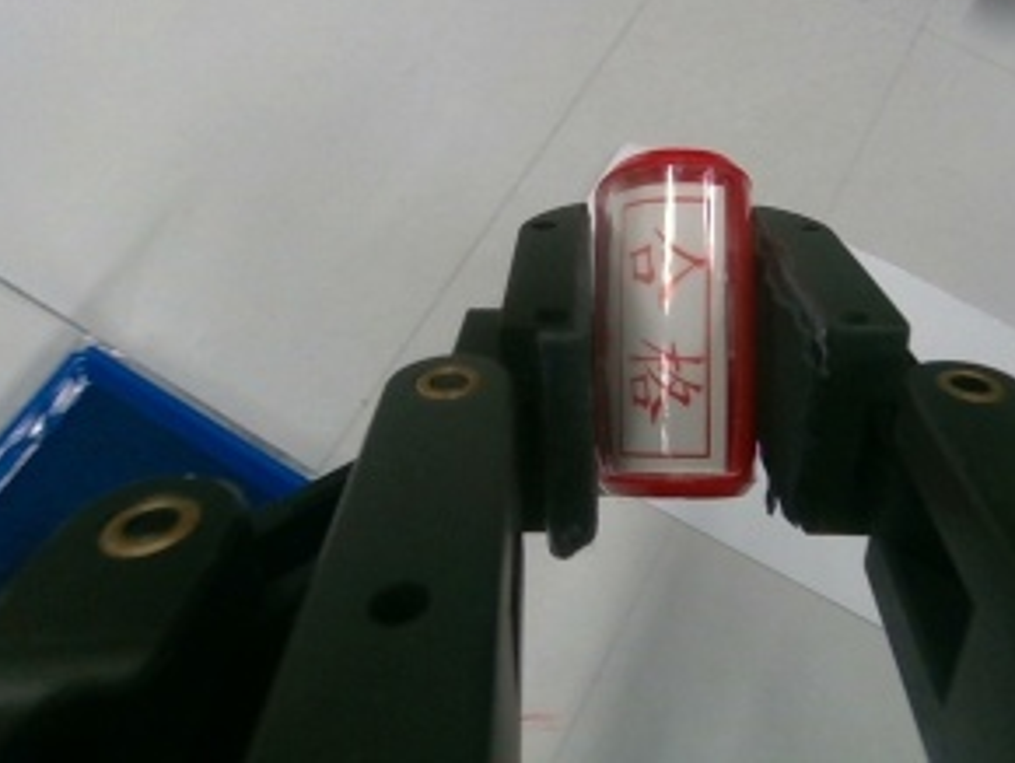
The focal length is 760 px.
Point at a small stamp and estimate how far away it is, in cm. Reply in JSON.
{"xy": [670, 334], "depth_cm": 10.1}
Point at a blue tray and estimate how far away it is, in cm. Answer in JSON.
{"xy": [64, 463], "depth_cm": 19.0}
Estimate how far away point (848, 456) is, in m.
0.087
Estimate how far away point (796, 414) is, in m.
0.089
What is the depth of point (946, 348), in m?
0.234
